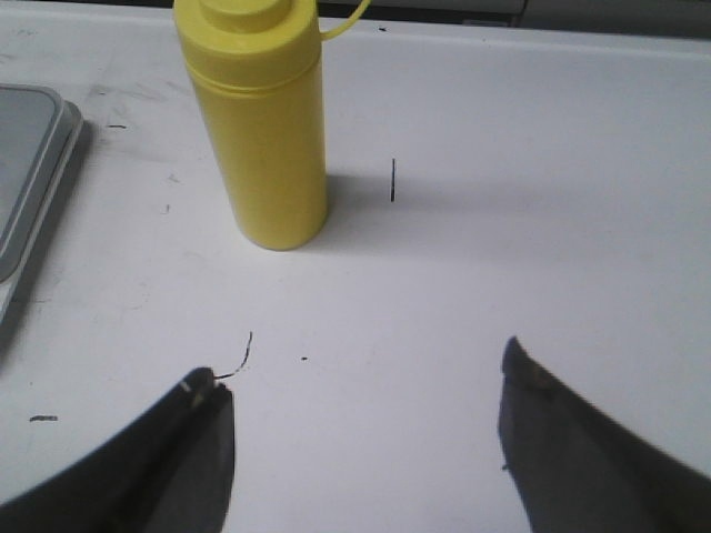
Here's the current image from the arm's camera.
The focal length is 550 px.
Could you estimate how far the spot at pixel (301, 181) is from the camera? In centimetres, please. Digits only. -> 30.5
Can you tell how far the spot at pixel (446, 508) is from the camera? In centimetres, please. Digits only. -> 28.8
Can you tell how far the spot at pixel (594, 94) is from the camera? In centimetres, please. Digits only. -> 43.4
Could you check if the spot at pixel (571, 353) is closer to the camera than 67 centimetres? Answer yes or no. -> Yes
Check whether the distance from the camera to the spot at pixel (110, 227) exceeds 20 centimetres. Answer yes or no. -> Yes
